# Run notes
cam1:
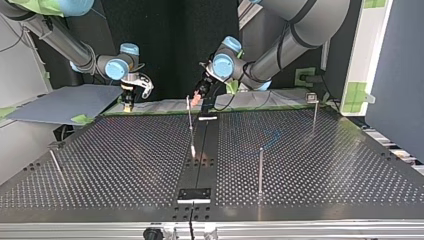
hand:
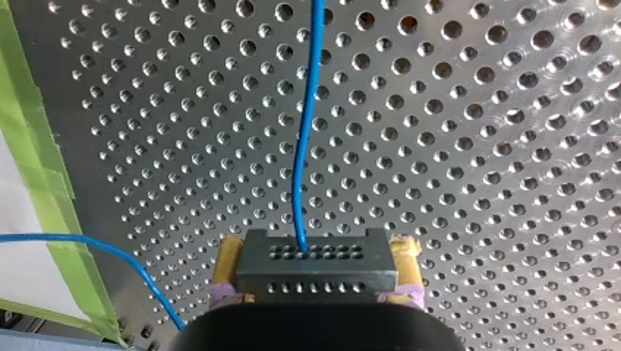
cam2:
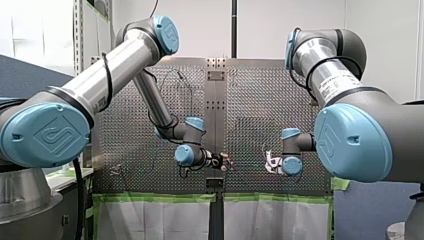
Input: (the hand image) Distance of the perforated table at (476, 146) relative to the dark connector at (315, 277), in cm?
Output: 16.3
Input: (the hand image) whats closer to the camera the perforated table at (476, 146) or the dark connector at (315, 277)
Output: dark connector
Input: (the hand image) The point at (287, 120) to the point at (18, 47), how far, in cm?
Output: 16.7
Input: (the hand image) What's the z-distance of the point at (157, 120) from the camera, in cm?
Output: 27.6
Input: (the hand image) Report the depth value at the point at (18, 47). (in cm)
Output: 26.4
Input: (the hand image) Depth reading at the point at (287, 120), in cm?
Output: 26.0
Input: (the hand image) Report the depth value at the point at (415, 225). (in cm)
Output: 28.6
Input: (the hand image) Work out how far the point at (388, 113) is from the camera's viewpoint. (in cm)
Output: 23.9
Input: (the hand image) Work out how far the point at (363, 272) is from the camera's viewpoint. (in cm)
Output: 11.2
